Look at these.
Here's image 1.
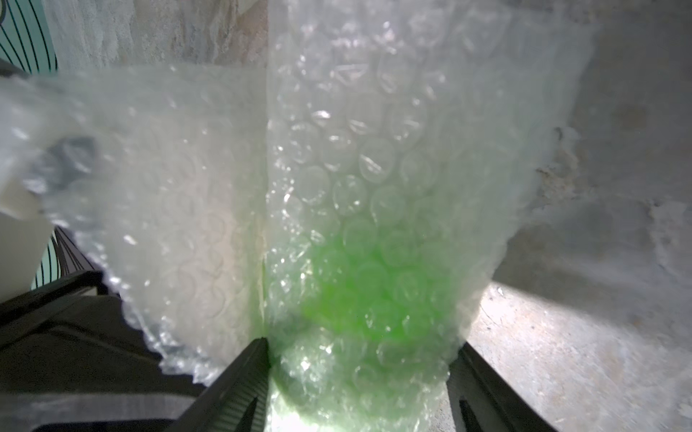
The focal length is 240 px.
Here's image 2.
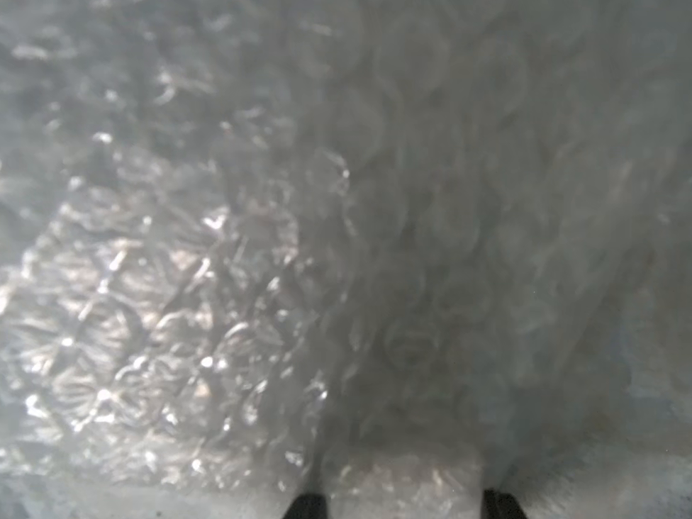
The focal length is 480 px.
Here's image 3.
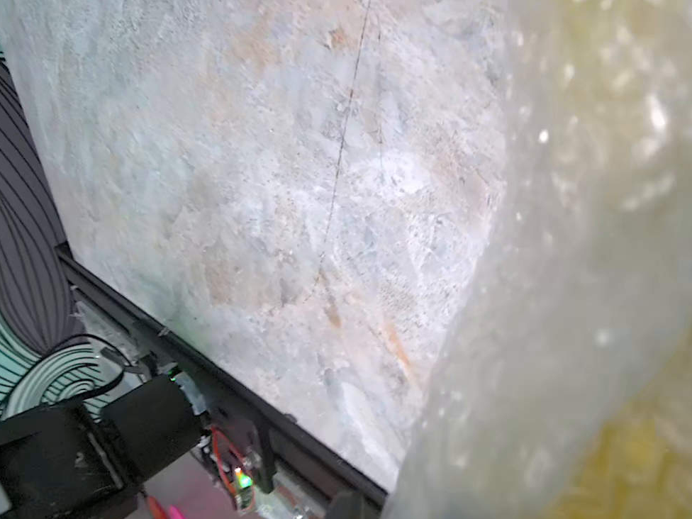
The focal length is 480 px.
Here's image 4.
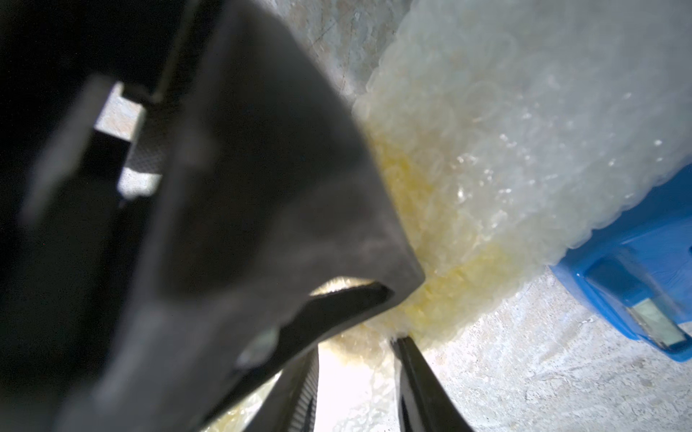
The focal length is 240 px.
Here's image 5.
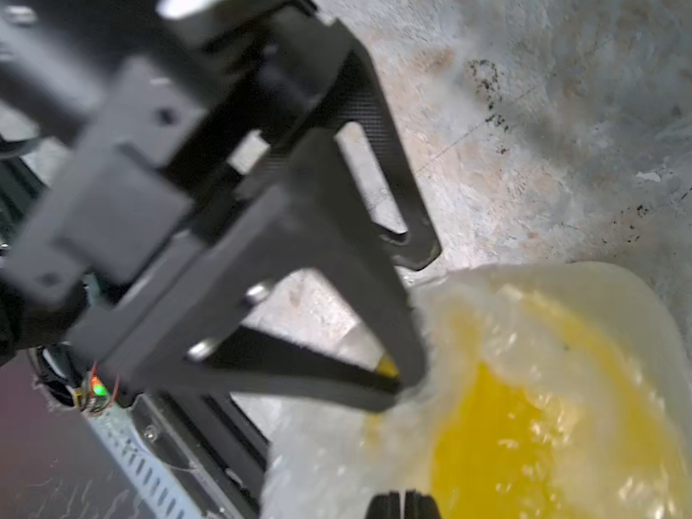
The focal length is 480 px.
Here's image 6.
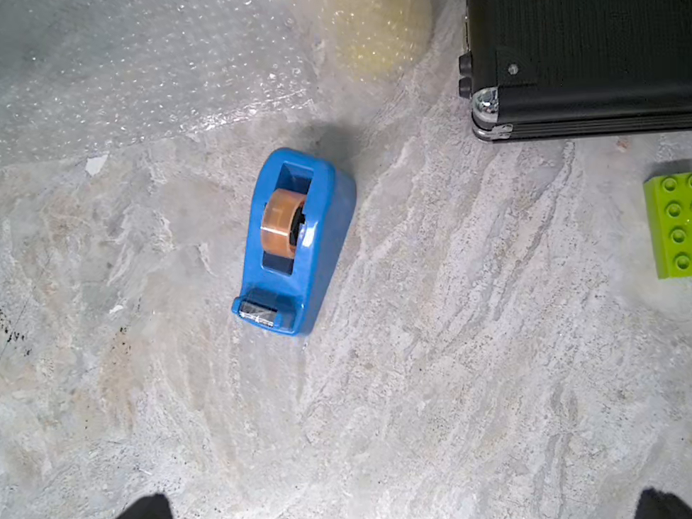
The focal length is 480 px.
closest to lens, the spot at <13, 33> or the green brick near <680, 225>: The green brick near <680, 225>
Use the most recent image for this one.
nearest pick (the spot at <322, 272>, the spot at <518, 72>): The spot at <518, 72>
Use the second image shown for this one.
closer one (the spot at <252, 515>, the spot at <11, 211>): The spot at <11, 211>
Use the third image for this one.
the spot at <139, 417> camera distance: 37 centimetres
